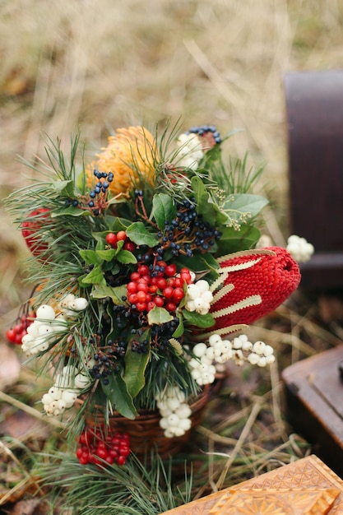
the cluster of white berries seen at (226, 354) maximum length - 86 mm.
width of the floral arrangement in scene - 350 mm.
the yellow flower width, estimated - 87 mm.
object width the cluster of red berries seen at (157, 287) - 64 mm.
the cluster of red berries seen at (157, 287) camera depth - 790 mm.
